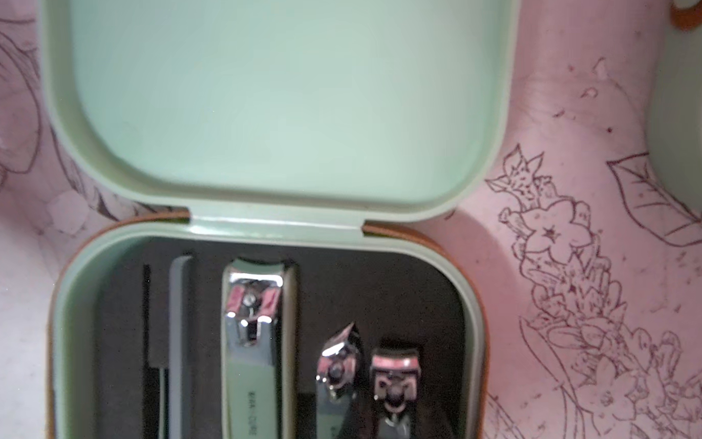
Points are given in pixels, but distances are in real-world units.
The distance of pixel 193,376 from pixel 161,93 is about 6.9 cm.
The distance of pixel 87,434 from pixel 124,425 is about 0.9 cm.
The distance of pixel 349,123 from pixel 404,312 is about 4.9 cm.
